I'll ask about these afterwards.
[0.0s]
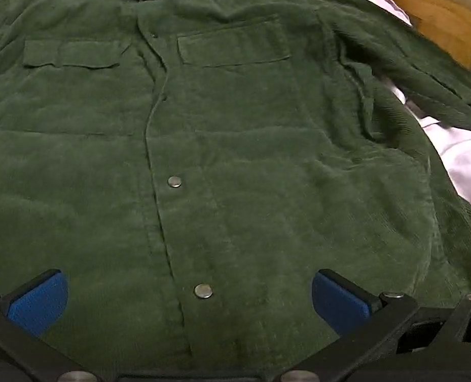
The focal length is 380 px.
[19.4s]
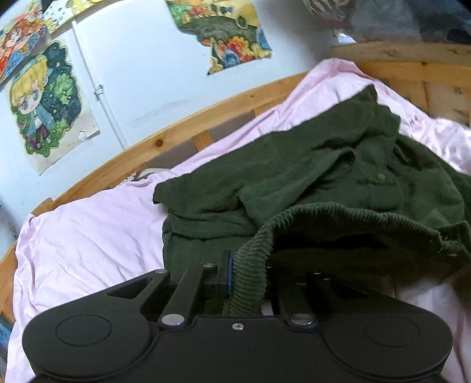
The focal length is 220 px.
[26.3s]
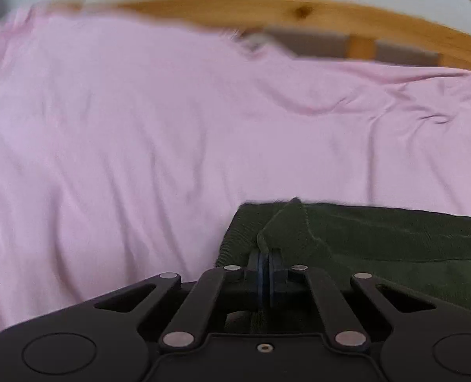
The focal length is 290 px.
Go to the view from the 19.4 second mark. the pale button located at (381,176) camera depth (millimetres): 303
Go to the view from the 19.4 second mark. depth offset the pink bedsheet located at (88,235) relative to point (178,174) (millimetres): -195
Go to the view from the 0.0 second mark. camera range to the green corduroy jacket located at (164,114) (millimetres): 401
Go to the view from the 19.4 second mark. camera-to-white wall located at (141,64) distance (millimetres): 496
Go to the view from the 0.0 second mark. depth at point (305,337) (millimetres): 232
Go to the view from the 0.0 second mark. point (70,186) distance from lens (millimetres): 303
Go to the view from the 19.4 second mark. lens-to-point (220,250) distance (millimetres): 350
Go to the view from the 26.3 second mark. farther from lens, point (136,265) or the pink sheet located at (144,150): pink sheet located at (144,150)
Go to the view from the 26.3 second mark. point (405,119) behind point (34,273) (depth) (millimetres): 215
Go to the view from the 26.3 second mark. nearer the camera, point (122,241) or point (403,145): point (122,241)
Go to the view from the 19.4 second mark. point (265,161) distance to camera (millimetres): 399
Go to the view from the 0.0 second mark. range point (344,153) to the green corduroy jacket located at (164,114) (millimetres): 199
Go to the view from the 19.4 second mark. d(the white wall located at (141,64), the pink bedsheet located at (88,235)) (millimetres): 481
